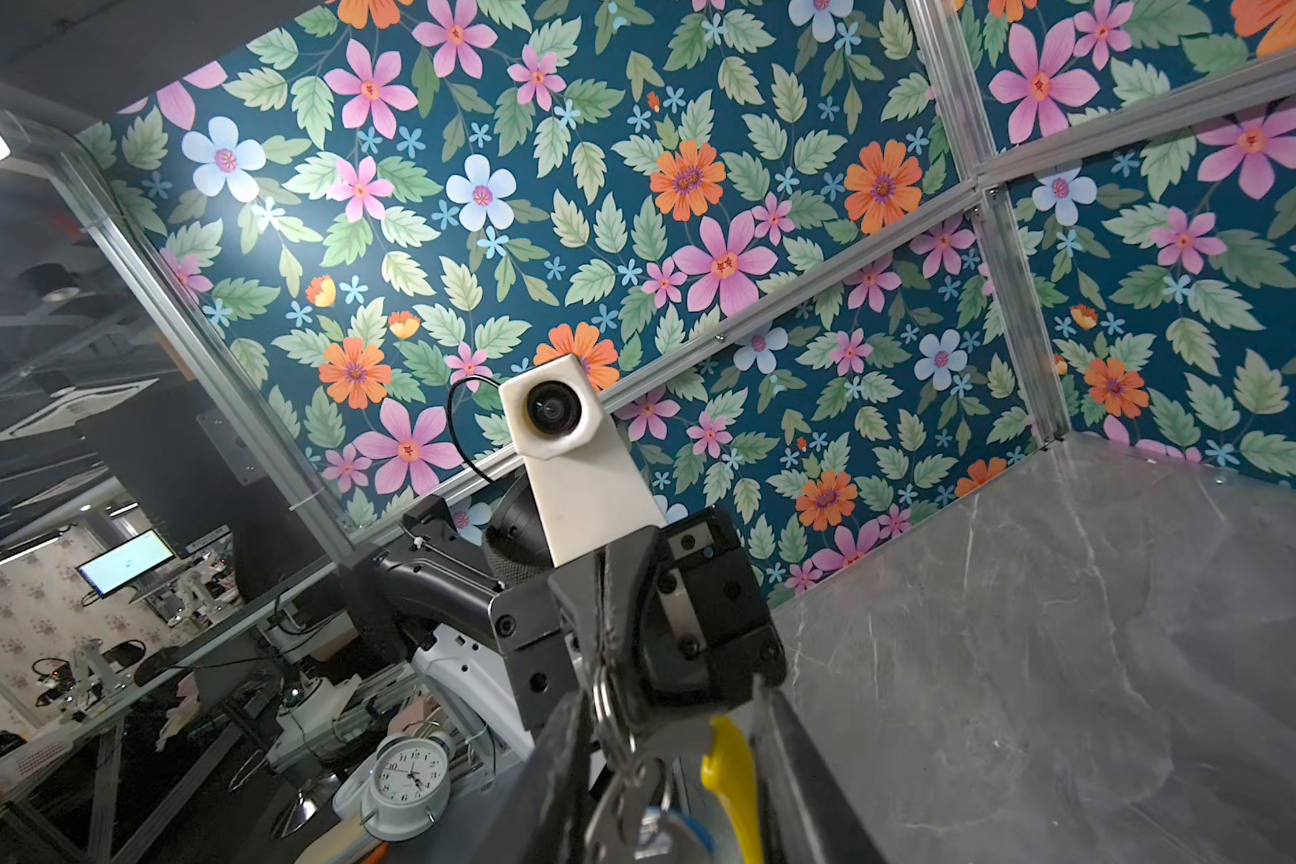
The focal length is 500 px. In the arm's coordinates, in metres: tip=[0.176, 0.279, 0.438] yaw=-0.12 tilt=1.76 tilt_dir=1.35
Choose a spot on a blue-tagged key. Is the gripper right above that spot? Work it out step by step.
Blue-tagged key: pixel (660, 843)
Spot straight below the gripper: (745, 859)
Gap right in the picture ≈ 0.004 m
Gap up in the picture ≈ -0.032 m, after correcting for the viewing angle (in raw pixels, the point is above the landing spot)
Picture right, in the arm's axes = (cos(yaw), sin(yaw)) = (cos(-0.12), sin(-0.12)) = (0.993, -0.120)
Picture up, in the arm's axes = (-sin(yaw), cos(yaw)) = (0.120, 0.993)
Move = gap right * picture right + gap up * picture up = 0.004 * (0.993, -0.120) + (-0.032) * (0.120, 0.993) = (0.000, -0.032) m
Target = tip + move = (0.176, 0.279) + (0.000, -0.032) = (0.176, 0.247) m
Distance to move = sqrt(0.000^2 + (-0.032)^2) = 0.032 m
Lined up (within 0.02 m)? 0.032 >= 0.02, so no
